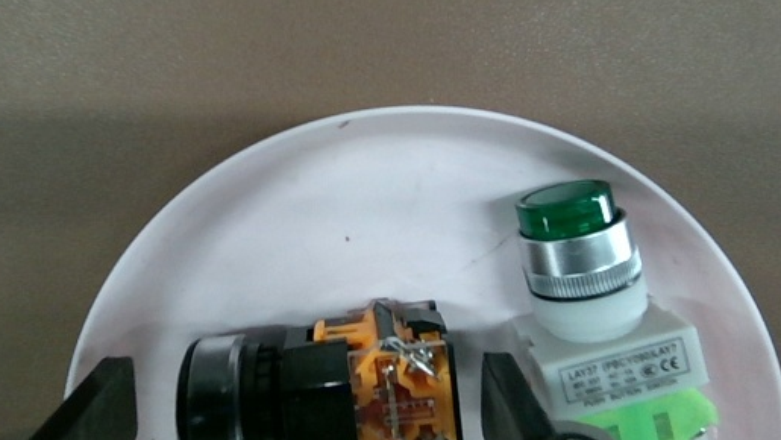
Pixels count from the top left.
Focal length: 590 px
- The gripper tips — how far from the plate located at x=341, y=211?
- 46 millimeters
